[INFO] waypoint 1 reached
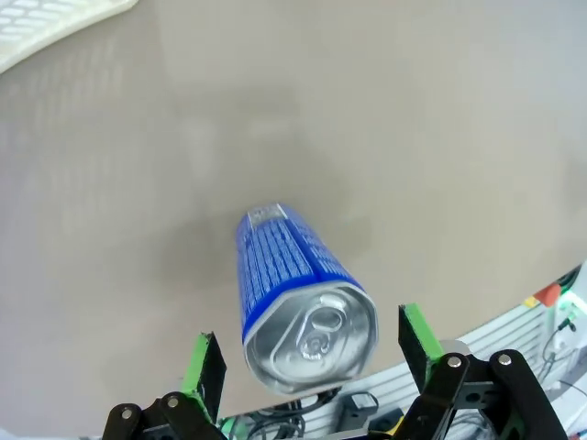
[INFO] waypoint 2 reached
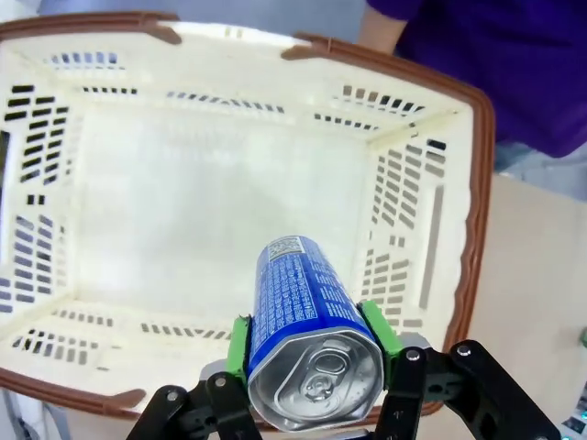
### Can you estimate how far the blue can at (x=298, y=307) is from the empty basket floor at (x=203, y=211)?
approx. 10.8 inches

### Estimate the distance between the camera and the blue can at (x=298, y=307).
approx. 4.6 inches

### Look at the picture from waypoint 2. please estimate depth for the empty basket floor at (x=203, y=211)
approx. 14.5 inches

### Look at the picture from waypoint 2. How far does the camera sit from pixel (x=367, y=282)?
approx. 14.7 inches

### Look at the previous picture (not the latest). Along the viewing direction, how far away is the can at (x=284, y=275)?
approx. 4.8 inches

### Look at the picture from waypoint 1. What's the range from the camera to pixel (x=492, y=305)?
approx. 12.2 inches

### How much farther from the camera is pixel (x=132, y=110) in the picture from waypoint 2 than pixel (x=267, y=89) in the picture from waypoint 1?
5.0 inches

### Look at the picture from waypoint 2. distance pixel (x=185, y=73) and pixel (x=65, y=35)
approx. 4.2 inches

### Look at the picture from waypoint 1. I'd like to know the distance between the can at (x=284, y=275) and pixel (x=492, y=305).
approx. 11.7 inches

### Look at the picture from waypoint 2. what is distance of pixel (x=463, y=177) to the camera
approx. 8.9 inches

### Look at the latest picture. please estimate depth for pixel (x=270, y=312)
approx. 4.8 inches

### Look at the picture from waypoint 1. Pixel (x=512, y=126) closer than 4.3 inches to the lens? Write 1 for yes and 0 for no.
0

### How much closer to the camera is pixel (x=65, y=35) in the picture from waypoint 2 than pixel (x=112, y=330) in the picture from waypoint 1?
3.3 inches

